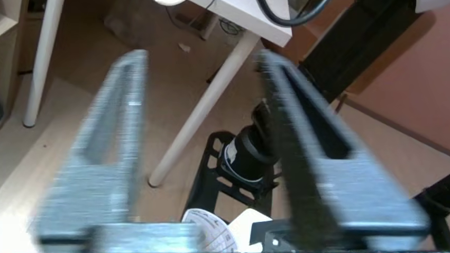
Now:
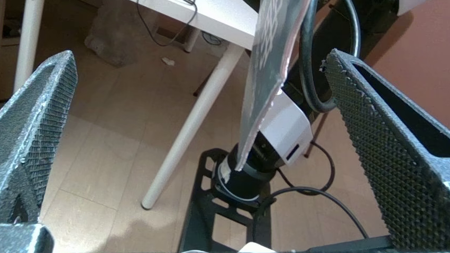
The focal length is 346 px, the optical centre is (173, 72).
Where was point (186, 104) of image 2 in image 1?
[198, 90]
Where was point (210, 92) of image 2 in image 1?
[223, 78]
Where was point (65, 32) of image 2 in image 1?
[86, 10]
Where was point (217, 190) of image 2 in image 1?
[222, 169]
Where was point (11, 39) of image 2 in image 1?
[35, 13]
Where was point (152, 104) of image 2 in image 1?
[165, 87]
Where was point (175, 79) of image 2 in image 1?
[190, 65]
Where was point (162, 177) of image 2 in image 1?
[170, 157]
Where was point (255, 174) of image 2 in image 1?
[260, 156]
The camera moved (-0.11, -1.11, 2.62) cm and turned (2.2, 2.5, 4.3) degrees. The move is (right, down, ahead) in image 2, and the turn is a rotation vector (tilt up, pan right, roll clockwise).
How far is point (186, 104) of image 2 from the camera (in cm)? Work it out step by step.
In image 1: (198, 90)
Lens distortion: small
With the camera's turn undone = (198, 90) rotated by (-2.2, -2.5, -4.3) degrees = (185, 102)
Parallax in y = 102 - 104 = -2 px, too small to triangulate
Depth ≈ 171.7 cm
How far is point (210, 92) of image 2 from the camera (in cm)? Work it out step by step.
In image 1: (223, 78)
Lens distortion: small
With the camera's turn undone = (223, 78) rotated by (-2.2, -2.5, -4.3) degrees = (209, 88)
Parallax in y = 88 - 92 = -4 px, too small to triangulate
Depth ≈ 87.9 cm
